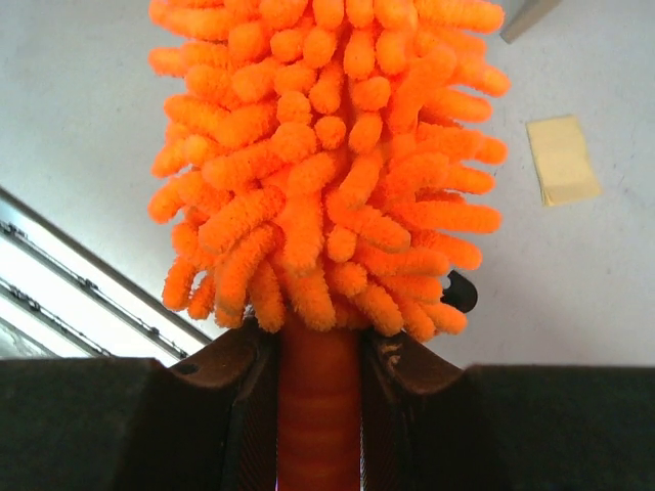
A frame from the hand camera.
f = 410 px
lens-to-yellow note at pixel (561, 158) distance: 354mm
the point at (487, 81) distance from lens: 105mm
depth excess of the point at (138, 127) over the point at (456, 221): 181mm
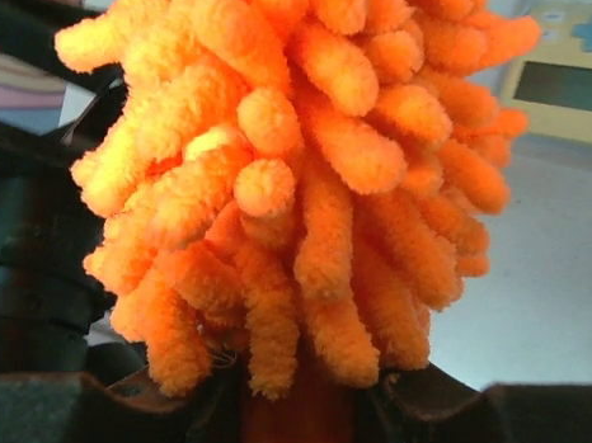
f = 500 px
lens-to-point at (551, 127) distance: 269mm
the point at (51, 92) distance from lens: 546mm
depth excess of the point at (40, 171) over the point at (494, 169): 84mm
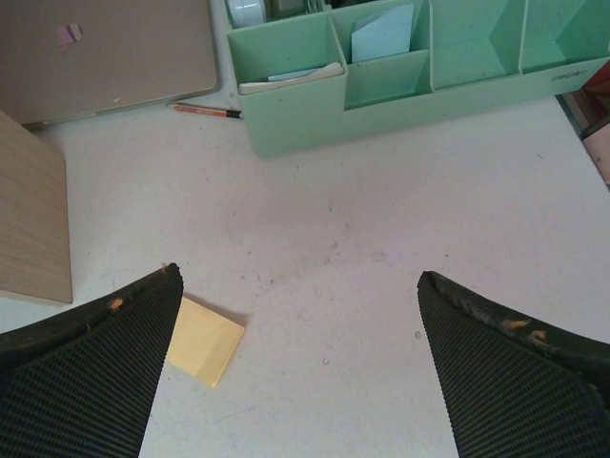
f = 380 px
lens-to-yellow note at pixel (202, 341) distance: 304mm
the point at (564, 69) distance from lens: 327mm
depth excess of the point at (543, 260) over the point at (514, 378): 237mm
